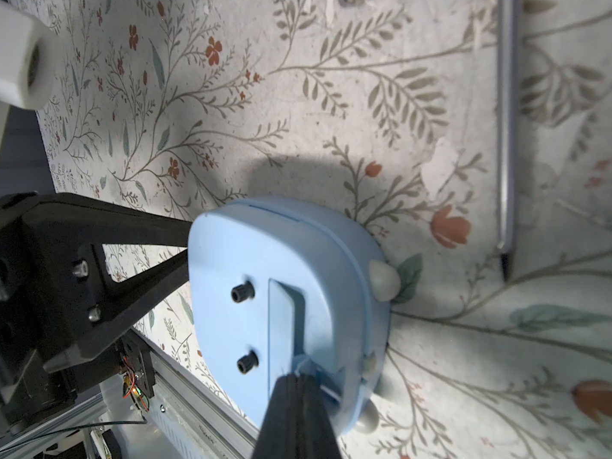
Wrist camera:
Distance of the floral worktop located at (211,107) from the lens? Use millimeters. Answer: 167 millimeters.
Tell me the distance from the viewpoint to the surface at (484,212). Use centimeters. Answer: 9.0 centimeters.
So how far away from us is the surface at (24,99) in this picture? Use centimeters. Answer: 10.3 centimeters.
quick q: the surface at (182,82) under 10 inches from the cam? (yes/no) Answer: Yes.
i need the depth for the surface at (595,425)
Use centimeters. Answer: 8.4 centimeters.
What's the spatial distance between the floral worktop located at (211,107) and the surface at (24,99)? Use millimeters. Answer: 83 millimeters.
